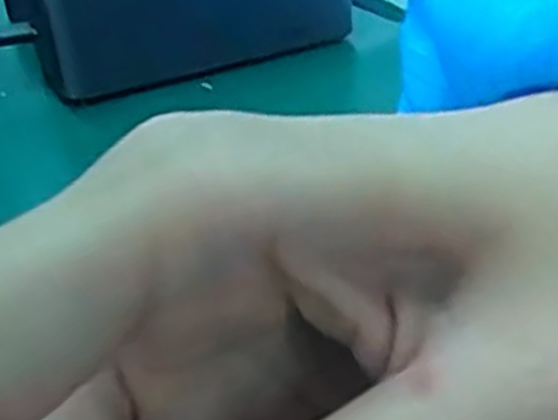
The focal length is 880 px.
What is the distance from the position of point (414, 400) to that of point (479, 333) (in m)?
0.011

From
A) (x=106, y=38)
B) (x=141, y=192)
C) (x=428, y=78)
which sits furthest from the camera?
(x=106, y=38)

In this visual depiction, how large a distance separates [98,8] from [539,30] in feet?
0.751

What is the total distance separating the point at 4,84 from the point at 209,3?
90 millimetres

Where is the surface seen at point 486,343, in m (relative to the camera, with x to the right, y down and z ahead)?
(0.023, 0.015, 0.096)

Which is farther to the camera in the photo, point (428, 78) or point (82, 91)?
point (82, 91)

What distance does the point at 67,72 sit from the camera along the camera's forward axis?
0.346 metres

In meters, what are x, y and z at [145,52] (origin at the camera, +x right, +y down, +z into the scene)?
(-0.052, -0.062, 0.350)

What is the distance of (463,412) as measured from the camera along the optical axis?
0.300 feet

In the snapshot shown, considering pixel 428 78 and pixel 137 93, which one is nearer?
pixel 428 78

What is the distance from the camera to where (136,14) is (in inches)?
13.49

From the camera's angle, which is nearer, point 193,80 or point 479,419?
point 479,419

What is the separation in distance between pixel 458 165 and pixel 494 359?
0.074 feet

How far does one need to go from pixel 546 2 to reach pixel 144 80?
0.236m

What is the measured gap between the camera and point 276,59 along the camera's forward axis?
0.379m

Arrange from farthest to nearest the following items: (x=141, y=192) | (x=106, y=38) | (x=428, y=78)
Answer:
(x=106, y=38) → (x=428, y=78) → (x=141, y=192)

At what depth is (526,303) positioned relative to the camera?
96 mm

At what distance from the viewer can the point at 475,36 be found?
152mm

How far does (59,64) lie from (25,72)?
0.029 m

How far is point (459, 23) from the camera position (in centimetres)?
15.4

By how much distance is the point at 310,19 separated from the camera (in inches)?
14.78

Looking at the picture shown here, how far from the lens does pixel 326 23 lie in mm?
380

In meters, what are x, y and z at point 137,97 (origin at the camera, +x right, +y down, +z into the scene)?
(-0.056, -0.045, 0.360)
